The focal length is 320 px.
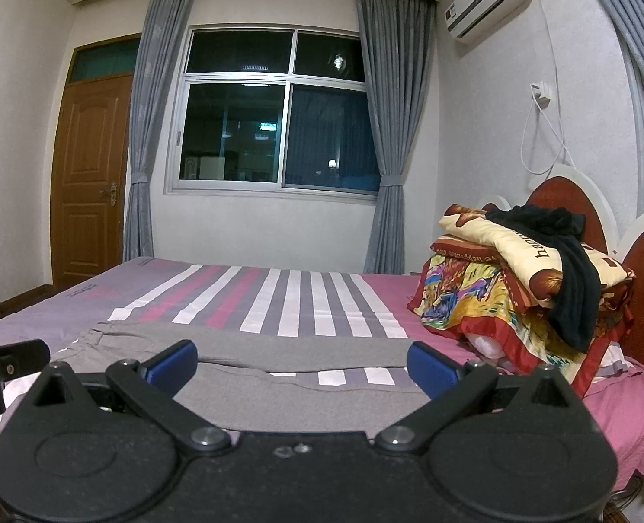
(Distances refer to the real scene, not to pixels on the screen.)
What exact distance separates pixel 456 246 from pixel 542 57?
110.2cm

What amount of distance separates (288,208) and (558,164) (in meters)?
1.776

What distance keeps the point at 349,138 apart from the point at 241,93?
2.977 ft

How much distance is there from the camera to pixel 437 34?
209.3 centimetres

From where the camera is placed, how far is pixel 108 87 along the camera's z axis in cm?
185.0

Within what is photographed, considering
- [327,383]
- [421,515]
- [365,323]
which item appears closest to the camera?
[421,515]

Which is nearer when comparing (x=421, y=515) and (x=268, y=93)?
(x=421, y=515)

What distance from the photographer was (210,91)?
212.9cm

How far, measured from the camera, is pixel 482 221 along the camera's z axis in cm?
91.7

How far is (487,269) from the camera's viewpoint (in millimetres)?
842

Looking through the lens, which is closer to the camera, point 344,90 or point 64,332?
point 64,332

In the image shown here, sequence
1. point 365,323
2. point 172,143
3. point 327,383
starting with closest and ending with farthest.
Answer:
point 327,383 → point 365,323 → point 172,143

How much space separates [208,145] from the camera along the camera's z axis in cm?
221.1

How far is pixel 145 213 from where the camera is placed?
2.070 meters

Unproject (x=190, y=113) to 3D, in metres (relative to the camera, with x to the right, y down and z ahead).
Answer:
(-0.996, -1.149, 2.141)

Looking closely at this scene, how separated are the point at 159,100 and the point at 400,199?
77.27 inches

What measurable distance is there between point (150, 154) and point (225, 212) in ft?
2.424

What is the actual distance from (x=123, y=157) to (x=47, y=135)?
831 mm

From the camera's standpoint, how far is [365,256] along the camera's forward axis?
242.2cm

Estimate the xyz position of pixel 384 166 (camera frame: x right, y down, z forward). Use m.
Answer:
(0.469, -0.708, 2.283)

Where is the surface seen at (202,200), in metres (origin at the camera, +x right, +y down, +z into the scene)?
(-0.868, -0.452, 2.204)

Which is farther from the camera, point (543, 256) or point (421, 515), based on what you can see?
point (543, 256)

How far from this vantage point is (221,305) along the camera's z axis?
1004 mm
